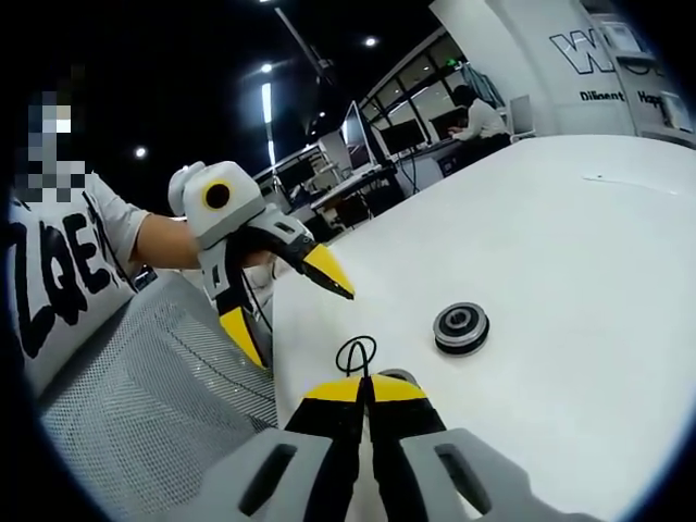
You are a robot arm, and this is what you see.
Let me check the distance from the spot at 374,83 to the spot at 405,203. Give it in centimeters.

445.1 centimeters.

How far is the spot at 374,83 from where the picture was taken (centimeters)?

343.2 centimeters.

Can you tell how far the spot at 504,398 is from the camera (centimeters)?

10.2 centimeters.

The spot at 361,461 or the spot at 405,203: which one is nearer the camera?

The spot at 361,461.

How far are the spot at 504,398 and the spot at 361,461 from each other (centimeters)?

9.7 centimeters.

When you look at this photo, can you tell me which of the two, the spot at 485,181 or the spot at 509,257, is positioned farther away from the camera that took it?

The spot at 485,181.

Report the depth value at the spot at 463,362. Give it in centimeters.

14.2 centimeters.

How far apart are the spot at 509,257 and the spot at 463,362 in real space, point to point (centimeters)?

13.4 centimeters.

